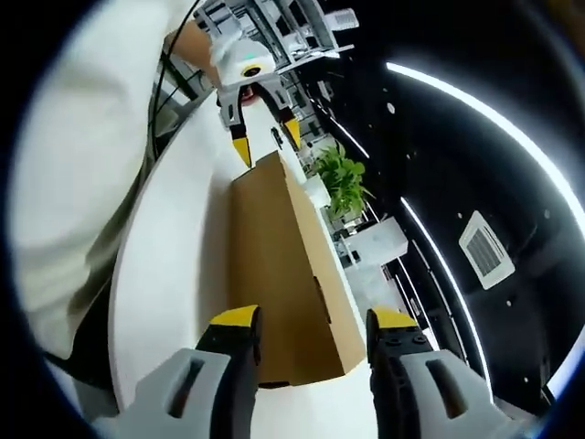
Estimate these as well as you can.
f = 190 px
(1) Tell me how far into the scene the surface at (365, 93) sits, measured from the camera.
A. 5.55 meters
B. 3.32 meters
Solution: B
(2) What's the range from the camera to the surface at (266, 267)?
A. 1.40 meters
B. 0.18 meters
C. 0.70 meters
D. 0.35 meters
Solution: B
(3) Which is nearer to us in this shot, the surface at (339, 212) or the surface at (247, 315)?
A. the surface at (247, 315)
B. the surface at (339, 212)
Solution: A
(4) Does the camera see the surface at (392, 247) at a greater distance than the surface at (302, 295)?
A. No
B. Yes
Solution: B
